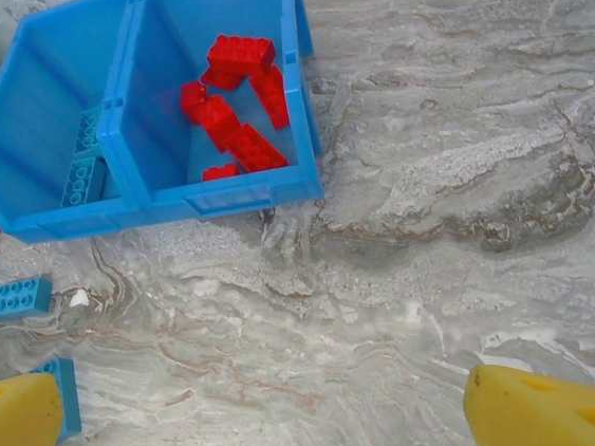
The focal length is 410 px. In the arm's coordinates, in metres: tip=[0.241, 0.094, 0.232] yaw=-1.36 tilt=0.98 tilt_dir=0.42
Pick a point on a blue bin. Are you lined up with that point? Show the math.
Blue bin: at (116, 71)
Where the gripper would land if lowered straight down: (365, 435)
Offset right in the image ≈ -0.154 m
Offset up in the image ≈ 0.277 m
Image right, in the arm's axes = (cos(yaw), sin(yaw)) = (cos(-1.36), sin(-1.36)) = (0.209, -0.978)
Image up, in the arm's axes = (-sin(yaw), cos(yaw)) = (0.978, 0.209)
Move = offset right * image right + offset up * image up = -0.154 * (0.209, -0.978) + 0.277 * (0.978, 0.209) = (0.239, 0.209) m
Target = tip + move = (0.241, 0.094) + (0.239, 0.209) = (0.480, 0.303) m
Distance to move = sqrt(0.239^2 + 0.209^2) = 0.317 m
Lined up (within 0.02 m)? 0.317 >= 0.02, so no
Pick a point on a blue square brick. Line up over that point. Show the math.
Blue square brick: at (60, 367)
Where the gripper would land if lowered straight down: (365, 435)
Offset right in the image ≈ -0.245 m
Offset up in the image ≈ 0.060 m
Image right, in the arm's axes = (cos(yaw), sin(yaw)) = (cos(-1.36), sin(-1.36)) = (0.209, -0.978)
Image up, in the arm's axes = (-sin(yaw), cos(yaw)) = (0.978, 0.209)
Move = offset right * image right + offset up * image up = -0.245 * (0.209, -0.978) + 0.060 * (0.978, 0.209) = (0.007, 0.252) m
Target = tip + move = (0.241, 0.094) + (0.007, 0.252) = (0.248, 0.346) m
Distance to move = sqrt(0.007^2 + 0.252^2) = 0.252 m
Already lined up (within 0.02 m)? 0.252 >= 0.02, so no
